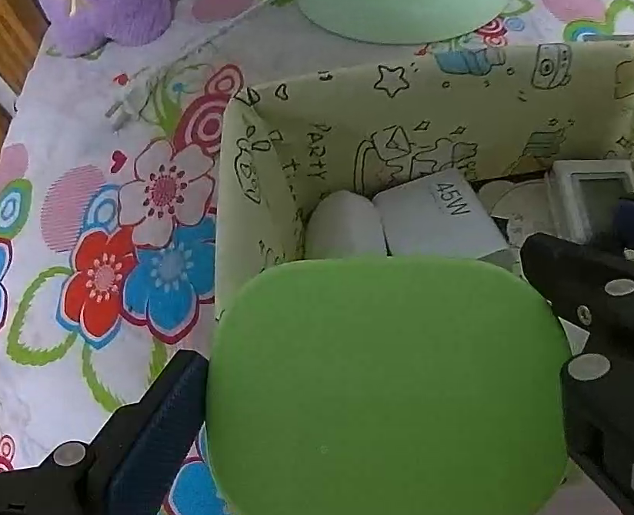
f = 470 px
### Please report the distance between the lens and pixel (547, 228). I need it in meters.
The camera is 0.210 meters from pixel (547, 228).

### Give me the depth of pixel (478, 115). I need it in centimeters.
18.2 centimeters, roughly.

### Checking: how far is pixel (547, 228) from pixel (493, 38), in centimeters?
They're about 16.0 centimeters apart.

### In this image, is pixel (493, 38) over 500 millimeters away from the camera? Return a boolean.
False

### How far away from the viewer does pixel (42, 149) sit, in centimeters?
That's 32.1 centimeters.

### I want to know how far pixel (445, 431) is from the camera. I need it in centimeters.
Somewhere near 9.8 centimeters.

